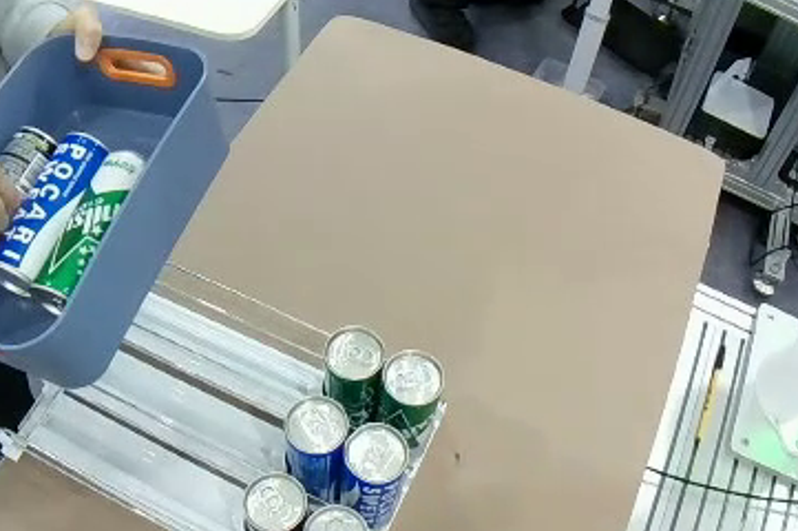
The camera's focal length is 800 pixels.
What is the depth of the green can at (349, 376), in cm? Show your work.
Physical size: about 4.6 cm
Edges: (326, 376), (381, 376)
Size in the image = 381 - 326 = 55 px
Distance from the camera = focal length * physical size / size in the image = 800 * 4.6 / 55 = 66.9 cm
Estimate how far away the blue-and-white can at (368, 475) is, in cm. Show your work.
Physical size: about 4.5 cm
Edges: (345, 473), (402, 479)
Size in the image = sqrt((402 - 345)^2 + (479 - 473)^2) = 57 px
Distance from the camera = focal length * physical size / size in the image = 800 * 4.5 / 57 = 63.2 cm
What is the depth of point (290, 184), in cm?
93.5
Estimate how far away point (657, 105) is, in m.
2.237
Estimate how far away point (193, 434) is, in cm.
77.6
